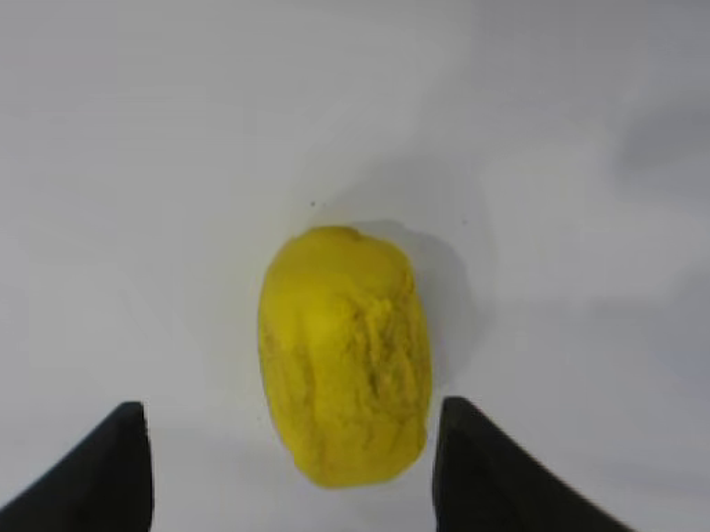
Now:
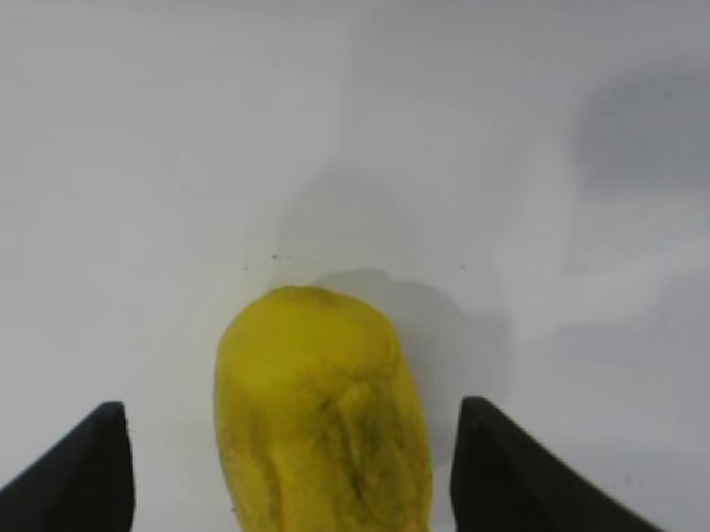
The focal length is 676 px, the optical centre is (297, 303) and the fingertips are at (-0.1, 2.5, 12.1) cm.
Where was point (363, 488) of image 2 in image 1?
[379, 384]
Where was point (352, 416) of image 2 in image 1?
[375, 327]
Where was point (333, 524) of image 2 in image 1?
[353, 411]
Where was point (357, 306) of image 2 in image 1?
[381, 243]
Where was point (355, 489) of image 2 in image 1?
[372, 385]
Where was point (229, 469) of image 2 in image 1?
[270, 367]
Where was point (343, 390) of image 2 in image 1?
[369, 306]
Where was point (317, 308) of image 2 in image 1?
[349, 243]
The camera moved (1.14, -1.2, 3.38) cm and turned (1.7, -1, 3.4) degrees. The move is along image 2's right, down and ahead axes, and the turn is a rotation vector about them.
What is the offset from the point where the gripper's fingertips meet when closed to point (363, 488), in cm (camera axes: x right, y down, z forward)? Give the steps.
In image 1: (379, 384)
Lens distortion: small
Without the rotation = (379, 384) rotated by (-1.7, 1, -3.4) degrees = (397, 399)
Shift in y = 399 - 488 = -89 px
Pixels from centre = 399 - 303 = 96 px
Depth = (focal length · move down - pixels from centre · move ahead) / shift = (676 · (-1.2) - 96 · 3.38) / (-89) = (-811.2 - 324.48) / (-89) = -1135.68 / (-89) = 12.8 cm
Right of the camera = (x - centre x) · depth / focal length = (363 - 297) · 12.8 / 676 = 1.2 cm
Down from the camera = (y - centre y) · depth / focal length = (488 - 303) · 12.8 / 676 = 3.5 cm
Offset = (right, down, depth) - fingertips = (1.2, 3.5, 12.8) - (-0.1, 2.5, 12.1) = (1.3, 1.0, 0.7) cm
Between the fingers? maybe
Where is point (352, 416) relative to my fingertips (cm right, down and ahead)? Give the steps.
In image 1: (375, 327)
Lens distortion: small
Without the rotation = (375, 327) rotated by (-1.7, 1, -3.4) degrees = (389, 342)
Shift in y = 342 - 416 = -74 px
Pixels from centre = 342 - 303 = 39 px
Depth = (focal length · move down - pixels from centre · move ahead) / shift = (676 · (-1.2) - 39 · 3.38) / (-74) = (-811.2 - 131.82) / (-74) = -943.02 / (-74) = 12.7 cm
Right of the camera = (x - centre x) · depth / focal length = (352 - 297) · 12.7 / 676 = 1.0 cm
Down from the camera = (y - centre y) · depth / focal length = (416 - 303) · 12.7 / 676 = 2.1 cm
Offset = (right, down, depth) - fingertips = (1.0, 2.1, 12.7) - (-0.1, 2.5, 12.1) = (1.1, -0.4, 0.6) cm
Between the fingers? maybe
